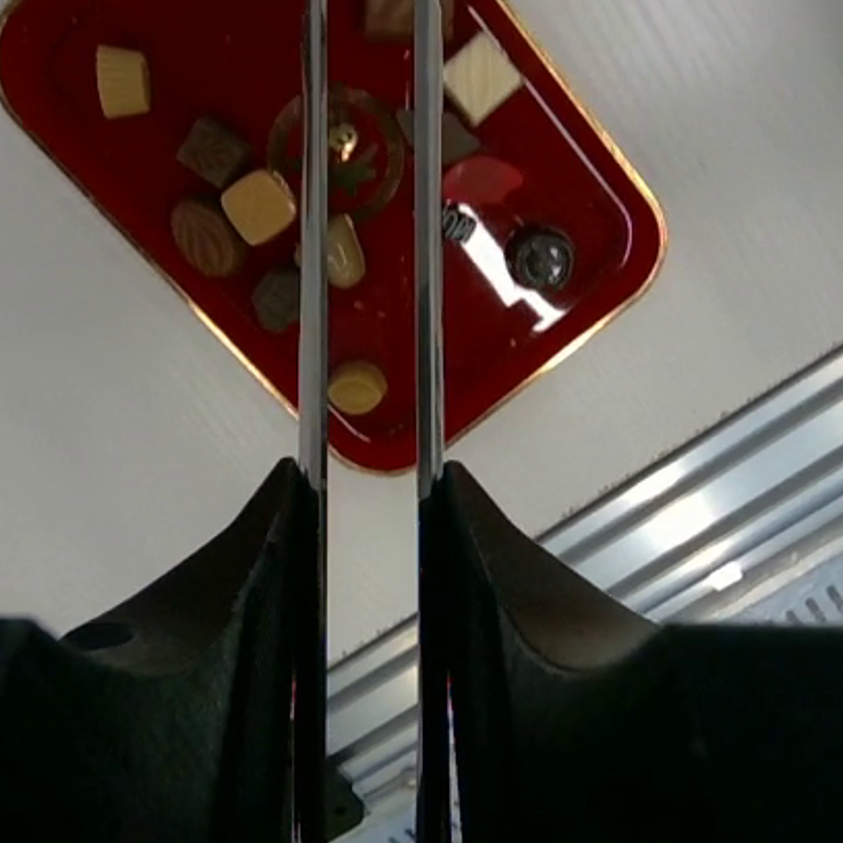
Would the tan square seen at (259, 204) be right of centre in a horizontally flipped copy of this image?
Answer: yes
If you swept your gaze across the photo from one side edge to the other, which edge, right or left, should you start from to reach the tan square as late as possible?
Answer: right
